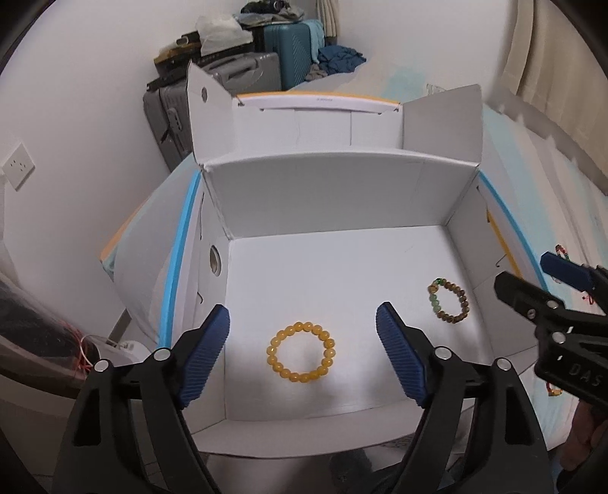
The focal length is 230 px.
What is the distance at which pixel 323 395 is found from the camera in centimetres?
19.8

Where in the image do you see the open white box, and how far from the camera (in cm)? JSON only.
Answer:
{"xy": [334, 194], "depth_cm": 25.4}

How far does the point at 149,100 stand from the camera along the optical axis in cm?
47.2

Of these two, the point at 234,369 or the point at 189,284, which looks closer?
the point at 189,284

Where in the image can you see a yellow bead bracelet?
(301,352)

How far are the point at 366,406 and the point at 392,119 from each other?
0.488 meters

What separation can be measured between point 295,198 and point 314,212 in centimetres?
3.3

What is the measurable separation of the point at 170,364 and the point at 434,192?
1.026ft

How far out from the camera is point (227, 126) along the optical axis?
1.083 feet

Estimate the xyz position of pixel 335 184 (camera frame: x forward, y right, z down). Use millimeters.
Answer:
(243, 35, -70)

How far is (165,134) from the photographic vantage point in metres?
0.552

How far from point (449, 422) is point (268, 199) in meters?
0.245

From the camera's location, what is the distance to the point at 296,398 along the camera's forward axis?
197 millimetres

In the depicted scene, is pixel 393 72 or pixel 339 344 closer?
pixel 339 344

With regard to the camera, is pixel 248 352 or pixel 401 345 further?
pixel 248 352

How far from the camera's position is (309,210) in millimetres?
271

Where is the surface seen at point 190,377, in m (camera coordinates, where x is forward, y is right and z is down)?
(0.065, -0.039, 0.044)

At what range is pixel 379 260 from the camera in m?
0.283

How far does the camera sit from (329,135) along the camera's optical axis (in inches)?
16.07
